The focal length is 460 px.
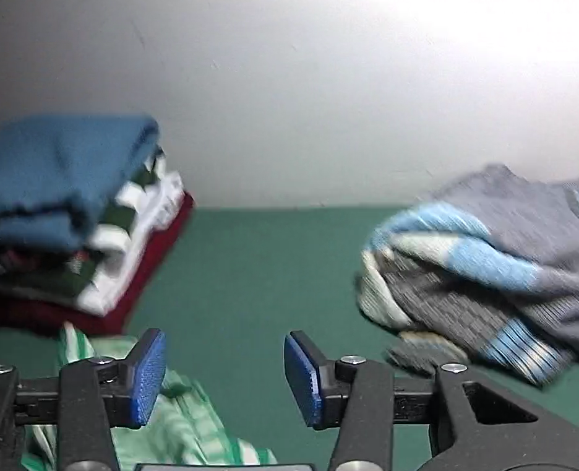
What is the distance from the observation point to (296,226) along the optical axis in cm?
50.6

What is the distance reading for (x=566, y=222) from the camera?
349 mm

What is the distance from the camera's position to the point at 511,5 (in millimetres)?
361

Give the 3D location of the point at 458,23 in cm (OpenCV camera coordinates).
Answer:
(16.7, -19.9, 38.7)

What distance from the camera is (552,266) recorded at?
11.78 inches

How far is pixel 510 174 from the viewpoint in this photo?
1.475 feet

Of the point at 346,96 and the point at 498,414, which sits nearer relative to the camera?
the point at 498,414

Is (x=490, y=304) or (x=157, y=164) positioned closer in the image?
(x=490, y=304)

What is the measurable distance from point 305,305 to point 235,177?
0.21 m

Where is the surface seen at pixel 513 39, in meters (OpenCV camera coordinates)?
(0.223, -0.185, 0.380)

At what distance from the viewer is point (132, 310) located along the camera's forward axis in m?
0.43

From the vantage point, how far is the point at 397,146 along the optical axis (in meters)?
0.48

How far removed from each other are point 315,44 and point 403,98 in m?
0.10

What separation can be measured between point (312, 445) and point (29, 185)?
1.020ft

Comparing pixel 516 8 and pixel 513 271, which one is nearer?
pixel 513 271

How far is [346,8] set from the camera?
0.41 metres

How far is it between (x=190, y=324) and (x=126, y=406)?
1.080 feet

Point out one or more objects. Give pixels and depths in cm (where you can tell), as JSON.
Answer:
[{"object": "plain pale wall", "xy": [169, 10], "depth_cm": 43.9}, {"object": "striped sweater", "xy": [181, 419]}]
